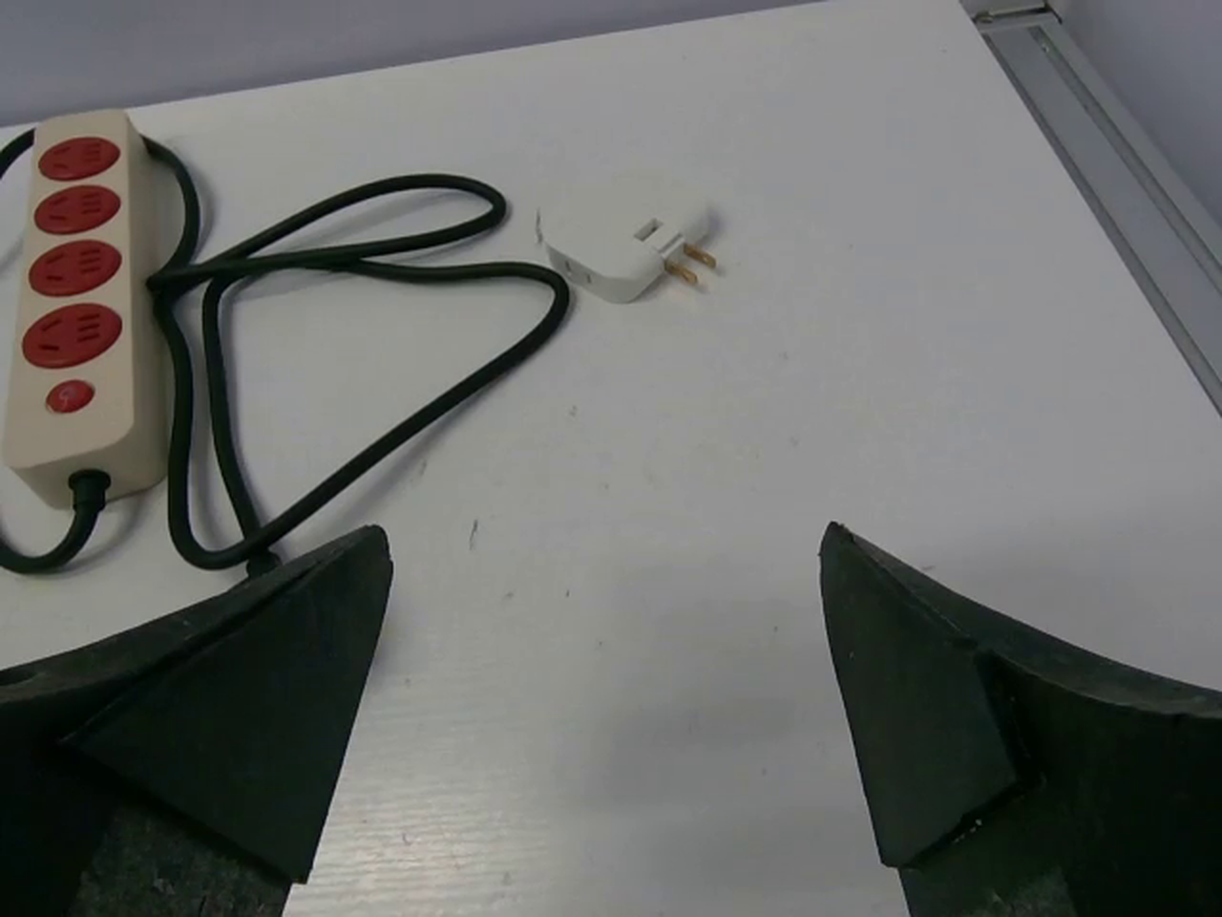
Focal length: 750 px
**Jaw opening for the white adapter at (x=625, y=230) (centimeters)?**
roughly 7.2 cm

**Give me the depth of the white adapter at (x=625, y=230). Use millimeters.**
roughly 331 mm

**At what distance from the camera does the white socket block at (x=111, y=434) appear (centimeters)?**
roughly 27.6 cm

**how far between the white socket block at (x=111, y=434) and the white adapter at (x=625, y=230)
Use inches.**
roughly 8.6 in

